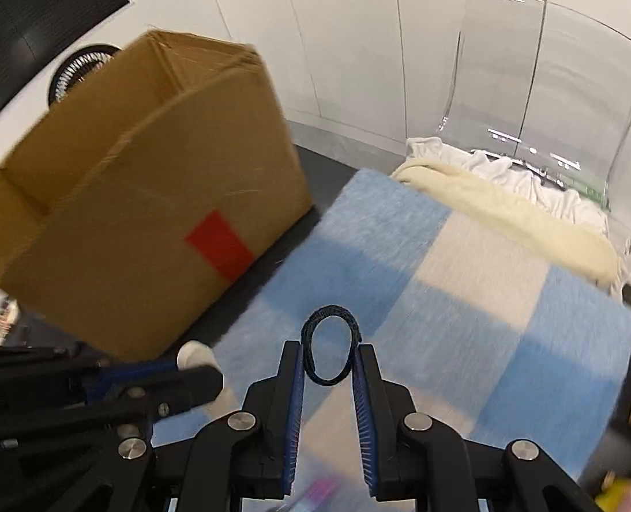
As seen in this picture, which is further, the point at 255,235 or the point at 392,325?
the point at 255,235

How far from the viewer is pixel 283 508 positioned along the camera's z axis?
25.9 cm

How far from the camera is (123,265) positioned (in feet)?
0.89

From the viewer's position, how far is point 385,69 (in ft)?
3.54

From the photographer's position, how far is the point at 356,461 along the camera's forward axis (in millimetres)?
271

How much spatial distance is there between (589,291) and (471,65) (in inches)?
24.32

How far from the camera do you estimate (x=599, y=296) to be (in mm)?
285

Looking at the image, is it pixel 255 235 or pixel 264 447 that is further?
pixel 255 235

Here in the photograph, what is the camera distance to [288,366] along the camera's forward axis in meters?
0.10

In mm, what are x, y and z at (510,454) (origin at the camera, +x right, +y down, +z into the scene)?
(44, 45, 62)

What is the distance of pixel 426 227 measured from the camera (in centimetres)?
37.3

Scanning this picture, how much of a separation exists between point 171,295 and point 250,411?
27.6 cm

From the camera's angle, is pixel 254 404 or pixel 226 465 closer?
pixel 226 465

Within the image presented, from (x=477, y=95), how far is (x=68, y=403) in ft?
2.99

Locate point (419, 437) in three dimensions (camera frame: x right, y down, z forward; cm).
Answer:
(2.4, 4.2, 7.2)

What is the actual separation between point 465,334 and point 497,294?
0.06m

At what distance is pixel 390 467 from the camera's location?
67 mm

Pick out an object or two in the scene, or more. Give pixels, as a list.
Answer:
- black hair tie (330,351)
- clear chair (548,89)
